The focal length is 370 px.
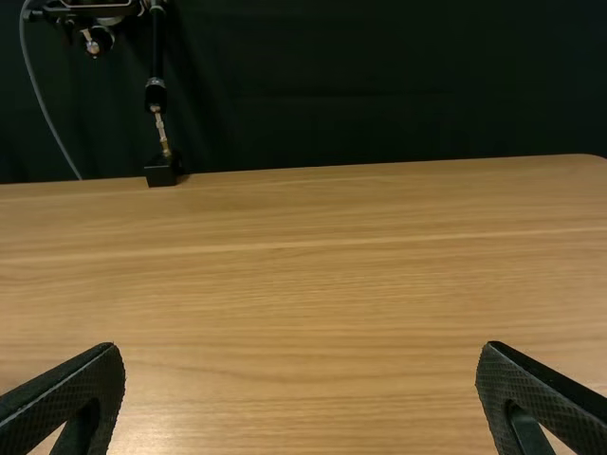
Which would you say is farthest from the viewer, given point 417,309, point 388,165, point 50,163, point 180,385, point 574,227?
point 50,163

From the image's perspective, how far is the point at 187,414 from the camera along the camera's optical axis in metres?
0.25

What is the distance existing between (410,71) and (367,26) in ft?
0.34

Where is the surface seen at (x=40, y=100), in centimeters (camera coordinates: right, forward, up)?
(-46.8, 66.2, 23.4)

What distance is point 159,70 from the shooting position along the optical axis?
0.59m

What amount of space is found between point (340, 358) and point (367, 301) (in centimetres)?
6.8

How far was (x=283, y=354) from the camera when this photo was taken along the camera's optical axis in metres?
0.29

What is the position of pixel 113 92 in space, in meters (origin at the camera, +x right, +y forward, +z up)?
(-0.329, 0.654, 0.245)

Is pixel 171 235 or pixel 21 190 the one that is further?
pixel 21 190

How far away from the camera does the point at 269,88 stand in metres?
0.65

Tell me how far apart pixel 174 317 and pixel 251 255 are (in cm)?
10.9

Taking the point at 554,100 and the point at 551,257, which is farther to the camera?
the point at 554,100

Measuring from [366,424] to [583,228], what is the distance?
1.159 feet

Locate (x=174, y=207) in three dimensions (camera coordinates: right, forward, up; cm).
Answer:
(-17.2, 51.6, 3.1)

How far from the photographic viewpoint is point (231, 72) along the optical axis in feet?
2.09

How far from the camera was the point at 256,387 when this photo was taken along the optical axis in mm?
264

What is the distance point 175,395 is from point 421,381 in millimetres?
175

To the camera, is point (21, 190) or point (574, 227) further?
point (21, 190)

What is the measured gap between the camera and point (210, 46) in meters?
0.62

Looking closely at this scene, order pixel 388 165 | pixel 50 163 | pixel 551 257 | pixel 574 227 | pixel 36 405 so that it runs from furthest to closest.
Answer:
pixel 50 163, pixel 388 165, pixel 574 227, pixel 551 257, pixel 36 405

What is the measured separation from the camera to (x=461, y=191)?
19.99 inches

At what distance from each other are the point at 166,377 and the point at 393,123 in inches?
22.44

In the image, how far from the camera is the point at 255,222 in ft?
1.54
